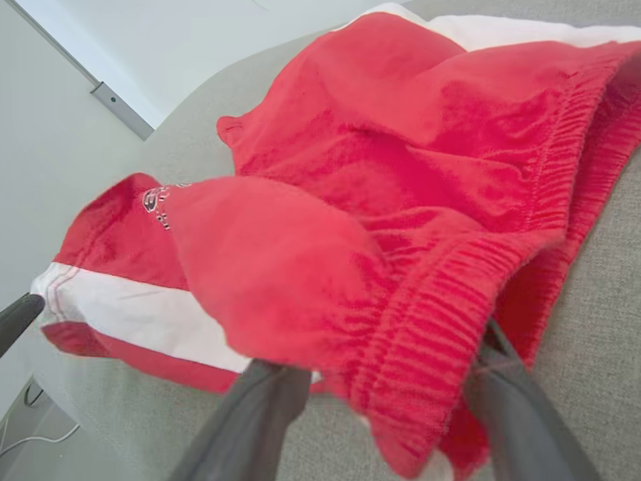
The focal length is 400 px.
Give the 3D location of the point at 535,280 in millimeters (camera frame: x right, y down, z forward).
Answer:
(74, 14, 129)

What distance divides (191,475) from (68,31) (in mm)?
1312

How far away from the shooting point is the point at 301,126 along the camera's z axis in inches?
10.01

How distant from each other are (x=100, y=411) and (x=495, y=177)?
28.6 centimetres

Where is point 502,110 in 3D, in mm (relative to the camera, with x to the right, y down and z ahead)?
(74, -54, 157)

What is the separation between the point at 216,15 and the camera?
787 mm

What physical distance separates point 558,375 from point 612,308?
2.9 cm

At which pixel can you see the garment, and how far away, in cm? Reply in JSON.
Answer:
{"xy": [408, 170], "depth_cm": 18.4}

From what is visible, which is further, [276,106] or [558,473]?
[276,106]

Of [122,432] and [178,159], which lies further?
[178,159]

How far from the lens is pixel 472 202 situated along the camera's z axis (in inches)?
5.87

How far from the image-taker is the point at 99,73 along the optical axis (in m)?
1.17

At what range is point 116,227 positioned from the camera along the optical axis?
0.882 ft

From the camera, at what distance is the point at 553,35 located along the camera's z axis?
17.7 centimetres

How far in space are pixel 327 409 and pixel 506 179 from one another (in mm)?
122

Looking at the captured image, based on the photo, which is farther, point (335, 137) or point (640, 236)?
point (335, 137)

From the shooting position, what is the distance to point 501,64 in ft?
0.55

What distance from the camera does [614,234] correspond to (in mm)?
127
